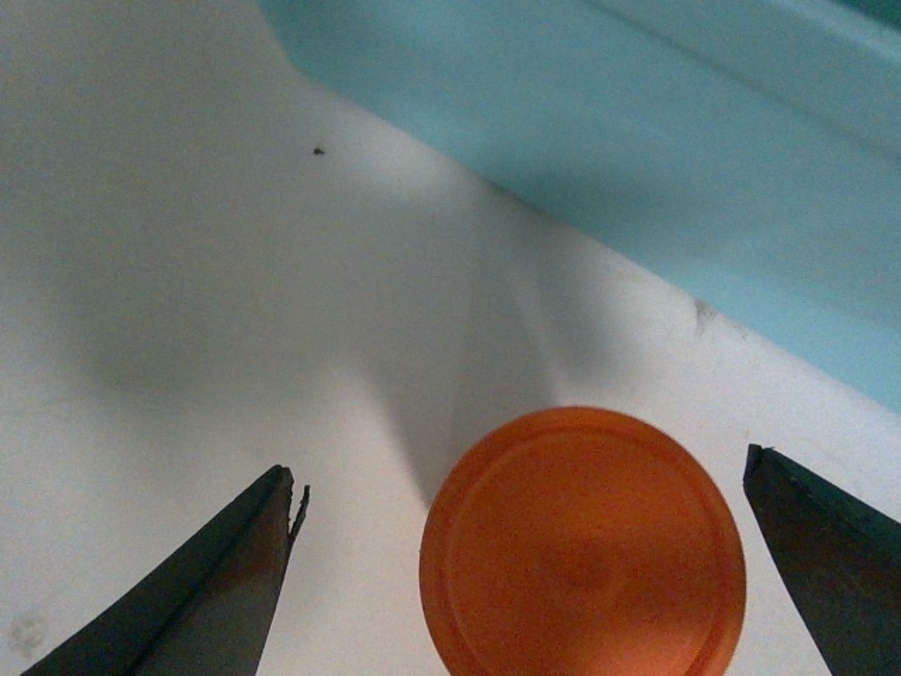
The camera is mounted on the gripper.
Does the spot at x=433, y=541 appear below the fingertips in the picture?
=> Yes.
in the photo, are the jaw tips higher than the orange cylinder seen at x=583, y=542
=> Yes.
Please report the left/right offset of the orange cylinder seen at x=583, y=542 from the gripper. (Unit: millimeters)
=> Looks like 12 mm right.
